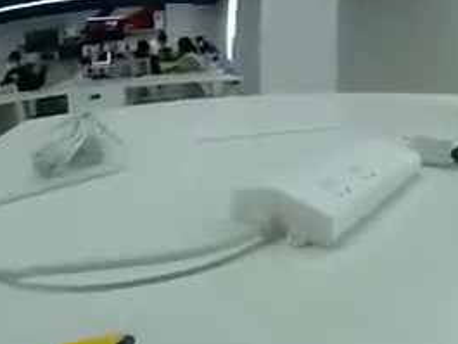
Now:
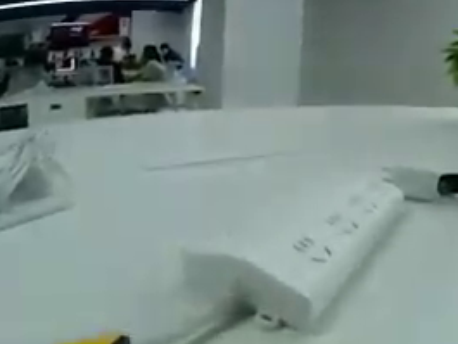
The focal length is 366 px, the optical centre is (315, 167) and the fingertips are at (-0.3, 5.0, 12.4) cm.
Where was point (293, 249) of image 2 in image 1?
[320, 186]
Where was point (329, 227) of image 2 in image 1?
[350, 173]
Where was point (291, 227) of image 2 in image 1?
[318, 172]
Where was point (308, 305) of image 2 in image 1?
[331, 225]
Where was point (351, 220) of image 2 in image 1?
[371, 170]
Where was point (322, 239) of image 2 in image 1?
[344, 181]
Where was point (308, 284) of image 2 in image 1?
[331, 210]
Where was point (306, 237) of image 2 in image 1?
[331, 179]
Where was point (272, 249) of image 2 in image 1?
[302, 185]
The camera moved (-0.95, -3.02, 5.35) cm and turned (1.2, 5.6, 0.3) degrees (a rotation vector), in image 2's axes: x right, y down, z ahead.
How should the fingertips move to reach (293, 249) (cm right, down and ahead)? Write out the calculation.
Match in image 1: (320, 186)
Lens distortion: small
Corrected for the turn = (320, 186) rotated by (-1.2, -5.6, -0.3) degrees = (284, 194)
Shift in y = 194 - 249 = -55 px
Pixels from centre = 194 - 167 = 27 px
Depth = (focal length · move down - pixels from centre · move ahead) / shift = (366 · (-3.02) - 27 · 5.35) / (-55) = (-1105.32 - 144.45) / (-55) = -1249.77 / (-55) = 22.7 cm
Right of the camera = (x - centre x) · depth / focal length = (293 - 315) · 22.7 / 366 = -1.4 cm
Down from the camera = (y - centre y) · depth / focal length = (249 - 167) · 22.7 / 366 = 5.1 cm
Offset = (right, down, depth) - fingertips = (-1.4, 5.1, 22.7) - (-0.3, 5.0, 12.4) = (-1.1, 0.1, 10.3) cm
Is that point where the fingertips would close? no
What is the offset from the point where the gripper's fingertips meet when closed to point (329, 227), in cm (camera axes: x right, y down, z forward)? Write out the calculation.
Match in image 1: (350, 173)
Lens distortion: small
Corrected for the turn = (350, 173) rotated by (-1.2, -5.6, -0.3) degrees = (314, 181)
Shift in y = 181 - 227 = -46 px
Pixels from centre = 181 - 167 = 14 px
Depth = (focal length · move down - pixels from centre · move ahead) / shift = (366 · (-3.02) - 14 · 5.35) / (-46) = (-1105.32 - 74.9) / (-46) = -1180.22 / (-46) = 25.7 cm
Right of the camera = (x - centre x) · depth / focal length = (329 - 315) · 25.7 / 366 = 1.0 cm
Down from the camera = (y - centre y) · depth / focal length = (227 - 167) · 25.7 / 366 = 4.2 cm
Offset = (right, down, depth) - fingertips = (1.0, 4.2, 25.7) - (-0.3, 5.0, 12.4) = (1.3, -0.8, 13.3) cm
Is that point where the fingertips would close? no
